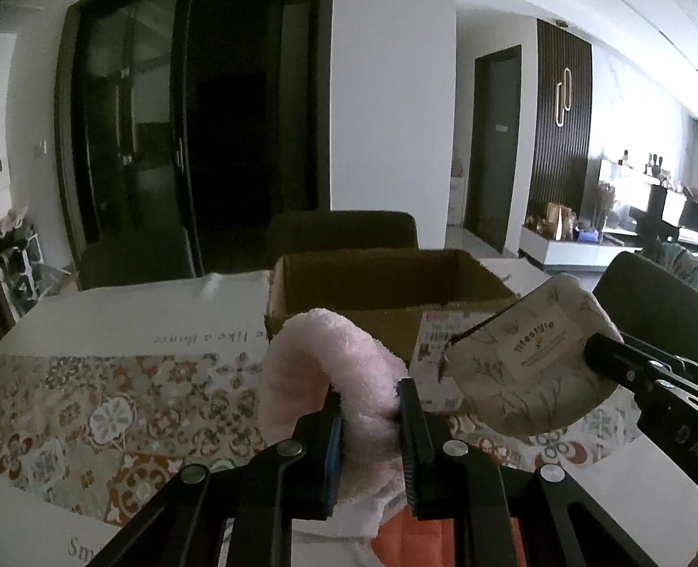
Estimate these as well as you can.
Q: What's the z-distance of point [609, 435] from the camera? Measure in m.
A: 0.268 meters.
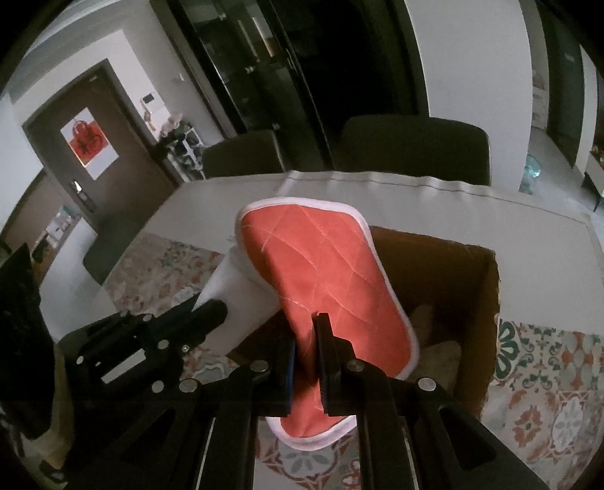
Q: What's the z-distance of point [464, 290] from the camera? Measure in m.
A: 0.185 meters.
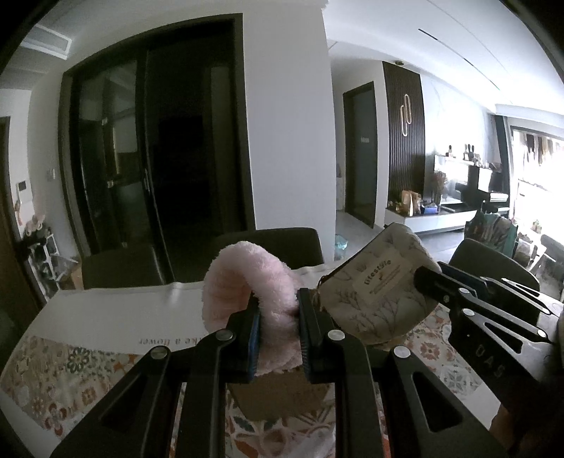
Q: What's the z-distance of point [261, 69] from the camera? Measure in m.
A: 1.080 meters.
